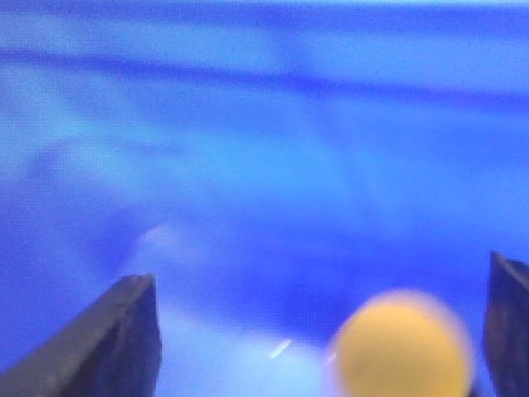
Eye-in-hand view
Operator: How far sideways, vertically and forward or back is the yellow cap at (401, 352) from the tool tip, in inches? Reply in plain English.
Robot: 0.9 inches to the right, 1.5 inches down and 1.4 inches forward in the gripper frame.
